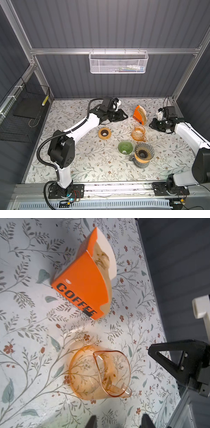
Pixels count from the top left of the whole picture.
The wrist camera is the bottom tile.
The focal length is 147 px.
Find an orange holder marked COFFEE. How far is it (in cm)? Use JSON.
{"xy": [84, 283], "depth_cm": 24.5}
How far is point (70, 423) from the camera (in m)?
0.275
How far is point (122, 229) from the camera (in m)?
0.452
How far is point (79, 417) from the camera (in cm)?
28.9
